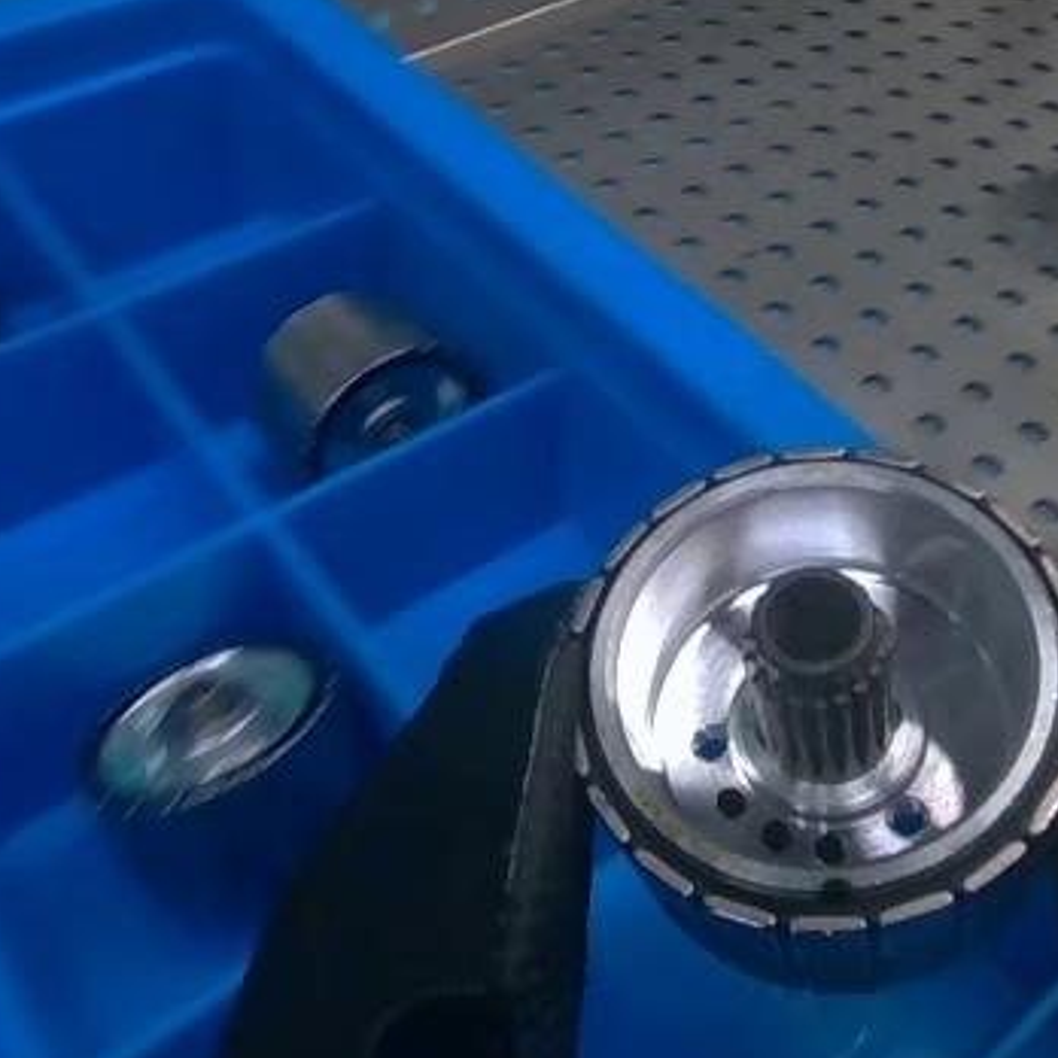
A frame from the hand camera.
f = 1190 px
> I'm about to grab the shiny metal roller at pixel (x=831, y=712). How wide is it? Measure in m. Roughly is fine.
roughly 0.04 m
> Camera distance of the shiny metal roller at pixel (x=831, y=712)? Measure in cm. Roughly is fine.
roughly 8 cm
